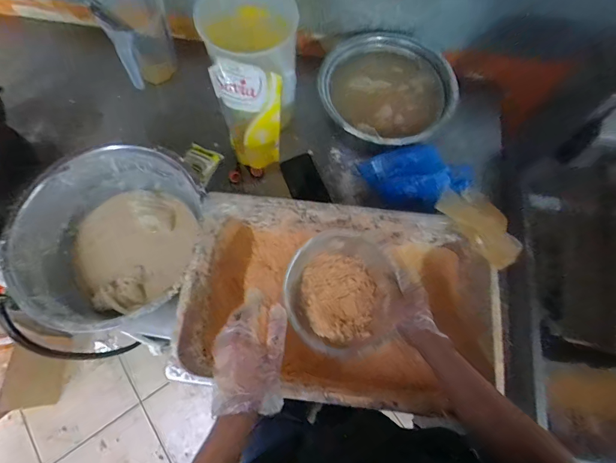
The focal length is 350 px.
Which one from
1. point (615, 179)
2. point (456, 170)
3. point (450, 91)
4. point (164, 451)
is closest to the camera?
point (615, 179)

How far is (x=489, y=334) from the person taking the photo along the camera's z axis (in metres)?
0.570

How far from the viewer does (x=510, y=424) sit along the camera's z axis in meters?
0.449

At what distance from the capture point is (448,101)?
2.583 ft

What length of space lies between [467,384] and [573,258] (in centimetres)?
42.0

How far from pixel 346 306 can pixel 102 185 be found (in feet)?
1.928

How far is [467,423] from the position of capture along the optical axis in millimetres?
483

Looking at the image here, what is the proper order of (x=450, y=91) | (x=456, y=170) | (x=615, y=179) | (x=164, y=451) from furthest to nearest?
1. (x=164, y=451)
2. (x=450, y=91)
3. (x=456, y=170)
4. (x=615, y=179)

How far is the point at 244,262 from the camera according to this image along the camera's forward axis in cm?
73.8

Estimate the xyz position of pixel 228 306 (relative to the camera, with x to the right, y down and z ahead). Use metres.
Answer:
(-0.164, 0.156, 0.722)

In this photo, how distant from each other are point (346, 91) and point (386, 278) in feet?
1.565

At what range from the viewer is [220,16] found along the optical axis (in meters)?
0.723

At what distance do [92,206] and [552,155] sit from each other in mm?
925

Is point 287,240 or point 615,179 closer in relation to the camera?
point 615,179

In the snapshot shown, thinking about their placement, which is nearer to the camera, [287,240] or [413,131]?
[287,240]

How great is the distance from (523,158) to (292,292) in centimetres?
55.4

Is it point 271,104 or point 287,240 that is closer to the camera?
point 271,104

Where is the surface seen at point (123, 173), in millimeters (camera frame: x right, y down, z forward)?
(-410, -130, 774)

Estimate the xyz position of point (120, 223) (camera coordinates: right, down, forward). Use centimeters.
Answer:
(-41.7, -1.8, 77.5)

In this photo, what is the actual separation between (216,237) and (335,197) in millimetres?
304

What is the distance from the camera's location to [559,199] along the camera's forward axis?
750 mm

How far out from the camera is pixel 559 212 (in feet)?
2.586

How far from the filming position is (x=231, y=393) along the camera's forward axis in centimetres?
48.0
